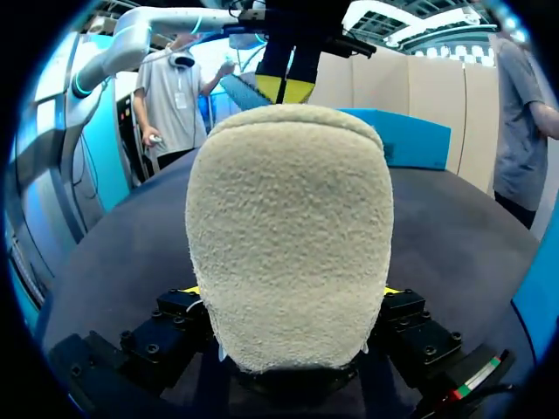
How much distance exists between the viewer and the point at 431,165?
41.7cm

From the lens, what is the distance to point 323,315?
0.051 metres

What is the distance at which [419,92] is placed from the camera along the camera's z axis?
1.425 meters

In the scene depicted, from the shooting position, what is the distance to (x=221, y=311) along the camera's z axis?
53 millimetres

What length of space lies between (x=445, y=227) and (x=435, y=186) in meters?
0.177

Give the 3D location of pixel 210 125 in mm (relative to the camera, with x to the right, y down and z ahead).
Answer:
(-908, -1002, 1749)

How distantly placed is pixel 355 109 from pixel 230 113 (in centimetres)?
176.3

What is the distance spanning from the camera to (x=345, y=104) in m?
1.720

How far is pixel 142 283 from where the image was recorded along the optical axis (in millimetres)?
131

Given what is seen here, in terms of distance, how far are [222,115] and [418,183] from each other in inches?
80.91

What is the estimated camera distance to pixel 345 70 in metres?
1.496

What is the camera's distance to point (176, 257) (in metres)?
0.166

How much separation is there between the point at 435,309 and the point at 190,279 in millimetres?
213

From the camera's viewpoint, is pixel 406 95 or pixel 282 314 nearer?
pixel 282 314

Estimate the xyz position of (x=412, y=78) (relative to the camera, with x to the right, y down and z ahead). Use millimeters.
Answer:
(1483, -1667, 1421)

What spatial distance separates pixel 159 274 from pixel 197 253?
0.143 metres

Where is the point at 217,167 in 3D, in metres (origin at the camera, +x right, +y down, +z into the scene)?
(-0.021, -0.014, 0.049)

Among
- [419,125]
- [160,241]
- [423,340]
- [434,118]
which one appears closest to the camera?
[423,340]

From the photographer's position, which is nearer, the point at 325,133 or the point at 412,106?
the point at 325,133

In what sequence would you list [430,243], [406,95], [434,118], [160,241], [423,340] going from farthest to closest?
1. [406,95]
2. [434,118]
3. [160,241]
4. [430,243]
5. [423,340]

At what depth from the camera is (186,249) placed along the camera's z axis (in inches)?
7.03

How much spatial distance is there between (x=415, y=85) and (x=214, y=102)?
2.372 m

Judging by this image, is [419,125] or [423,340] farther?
[419,125]
